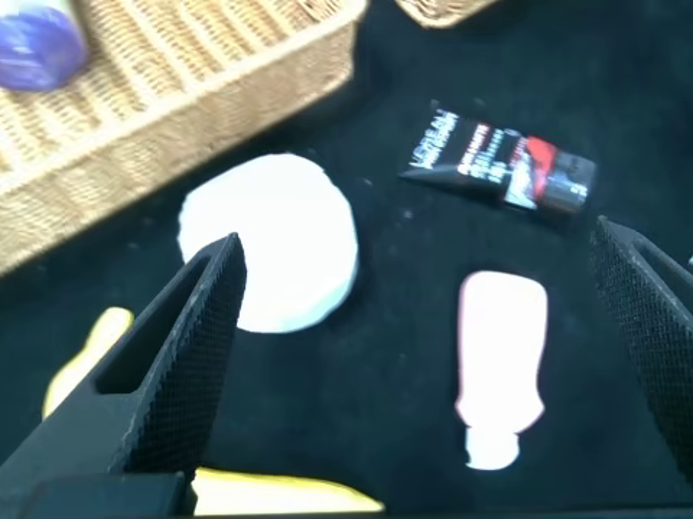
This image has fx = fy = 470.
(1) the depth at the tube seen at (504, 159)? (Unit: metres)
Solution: approx. 0.310 m
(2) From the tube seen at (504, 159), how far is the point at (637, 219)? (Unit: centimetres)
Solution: approx. 13.0 cm
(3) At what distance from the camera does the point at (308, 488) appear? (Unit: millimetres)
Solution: approx. 244 mm
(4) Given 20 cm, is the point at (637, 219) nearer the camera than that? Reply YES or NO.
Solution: NO
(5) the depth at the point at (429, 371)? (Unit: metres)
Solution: approx. 0.291 m
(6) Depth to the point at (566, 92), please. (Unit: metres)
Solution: approx. 0.379 m
